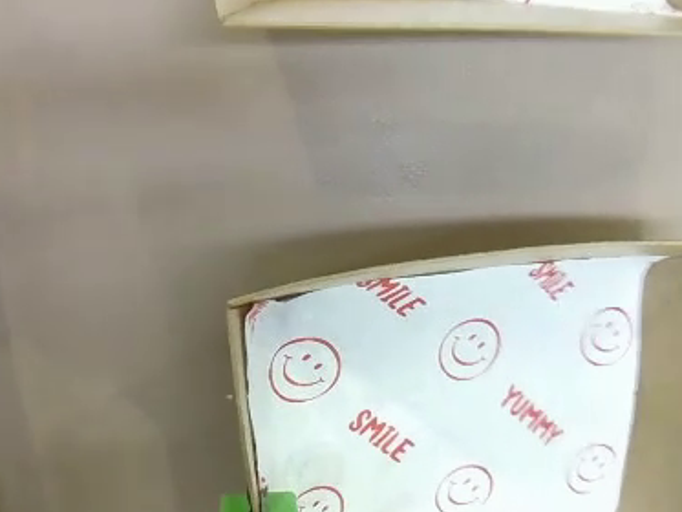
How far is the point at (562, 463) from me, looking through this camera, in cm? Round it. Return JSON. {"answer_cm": 18}
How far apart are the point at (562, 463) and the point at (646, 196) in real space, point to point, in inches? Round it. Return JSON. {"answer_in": 3}
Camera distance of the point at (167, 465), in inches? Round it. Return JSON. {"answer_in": 7}
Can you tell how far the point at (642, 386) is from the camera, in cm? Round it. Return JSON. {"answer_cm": 18}
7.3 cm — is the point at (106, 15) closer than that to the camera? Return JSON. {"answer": false}
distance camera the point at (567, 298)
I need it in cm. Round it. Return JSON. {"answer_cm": 17}
